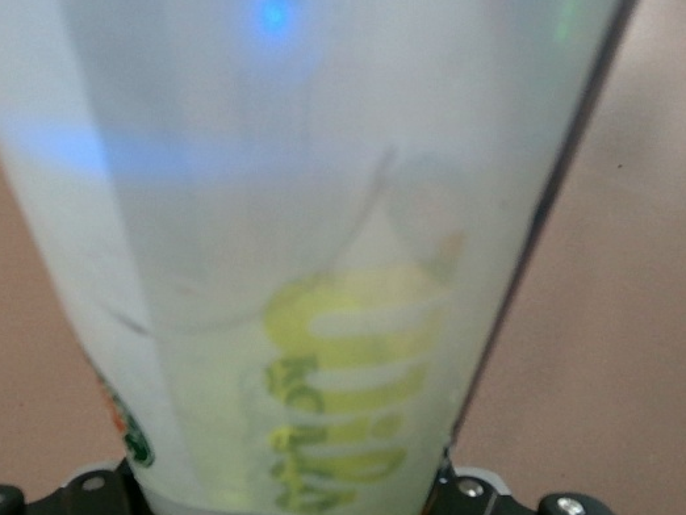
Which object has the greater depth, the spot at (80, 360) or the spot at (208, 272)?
The spot at (80, 360).
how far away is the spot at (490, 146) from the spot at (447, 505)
77mm.
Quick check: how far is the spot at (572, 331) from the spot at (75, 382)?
236mm.
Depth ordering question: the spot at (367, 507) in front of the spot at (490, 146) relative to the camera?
Nope.
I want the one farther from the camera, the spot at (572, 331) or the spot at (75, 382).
The spot at (572, 331).
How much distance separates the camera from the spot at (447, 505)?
107mm.
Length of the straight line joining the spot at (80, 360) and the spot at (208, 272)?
189mm.
